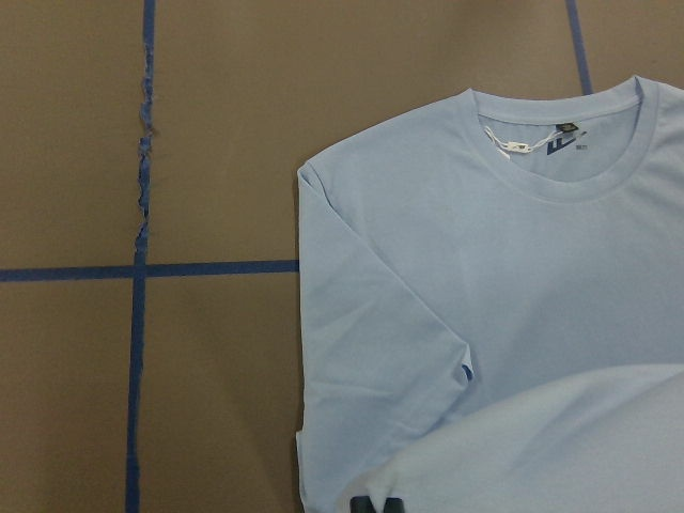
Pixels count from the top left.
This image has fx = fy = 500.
> Not the pixel distance, the real one: how far is the surface at (120, 377) from the surface at (491, 286)? [cm] Reply in plain English.
Taking depth into account, the surface at (120, 377) and the surface at (491, 286) are 30.2 cm apart.
> Compute the depth of the surface at (492, 75) in camera coordinates. [cm] Reply in plain English.
From where the picture was taken, the surface at (492, 75) is about 45.9 cm away.
> Report the depth value at the surface at (589, 99). [cm] Reply in plain English.
From the viewpoint of this photo, the surface at (589, 99) is 45.9 cm away.
